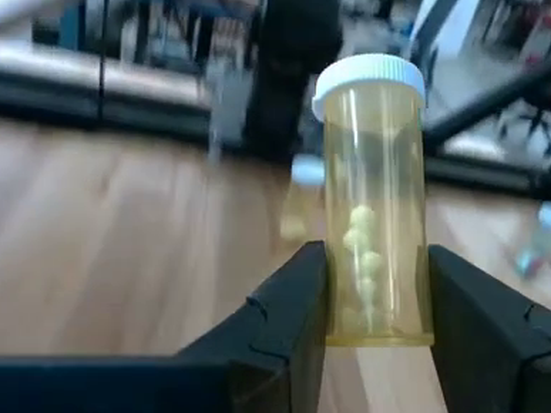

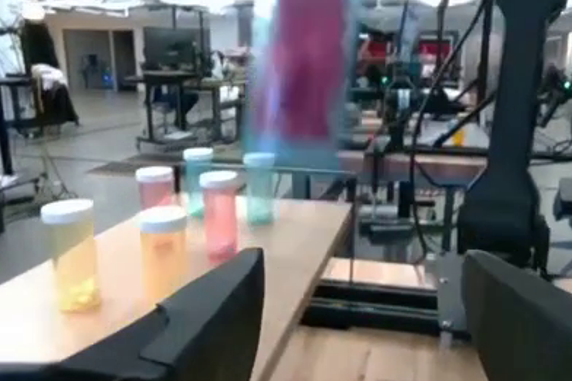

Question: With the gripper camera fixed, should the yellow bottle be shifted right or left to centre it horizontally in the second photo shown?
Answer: right

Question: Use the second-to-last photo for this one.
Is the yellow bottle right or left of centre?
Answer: right

